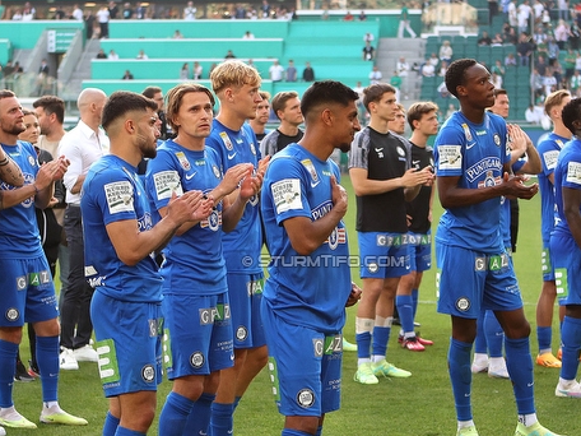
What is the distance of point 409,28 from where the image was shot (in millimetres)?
45438

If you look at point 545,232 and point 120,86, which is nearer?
point 545,232

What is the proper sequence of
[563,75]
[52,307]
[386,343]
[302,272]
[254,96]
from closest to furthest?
[302,272], [254,96], [52,307], [386,343], [563,75]

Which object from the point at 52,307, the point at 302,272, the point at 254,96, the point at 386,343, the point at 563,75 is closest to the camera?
the point at 302,272

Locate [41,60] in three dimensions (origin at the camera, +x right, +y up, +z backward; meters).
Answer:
(-9.61, 6.06, -45.56)

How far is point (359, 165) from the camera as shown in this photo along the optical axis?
29.8 feet

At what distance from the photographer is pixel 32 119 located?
29.3 ft

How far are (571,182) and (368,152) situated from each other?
1.69 metres

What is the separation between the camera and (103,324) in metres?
5.74

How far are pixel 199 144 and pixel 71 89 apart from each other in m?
38.8

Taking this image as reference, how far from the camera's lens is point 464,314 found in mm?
7177

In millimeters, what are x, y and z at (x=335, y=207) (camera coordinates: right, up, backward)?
(207, 49, -5330)

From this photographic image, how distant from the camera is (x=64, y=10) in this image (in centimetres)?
5017

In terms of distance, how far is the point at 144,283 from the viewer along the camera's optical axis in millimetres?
5754

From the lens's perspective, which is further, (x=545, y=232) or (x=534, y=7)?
(x=534, y=7)

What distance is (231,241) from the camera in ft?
23.4

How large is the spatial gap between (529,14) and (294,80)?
959 centimetres

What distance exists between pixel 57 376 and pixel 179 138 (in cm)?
273

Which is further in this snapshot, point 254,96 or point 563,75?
point 563,75

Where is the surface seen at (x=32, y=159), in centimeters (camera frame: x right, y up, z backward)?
(-181, 41, -828)

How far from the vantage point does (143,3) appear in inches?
1939

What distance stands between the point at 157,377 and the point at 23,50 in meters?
42.4

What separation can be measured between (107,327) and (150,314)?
0.22 metres
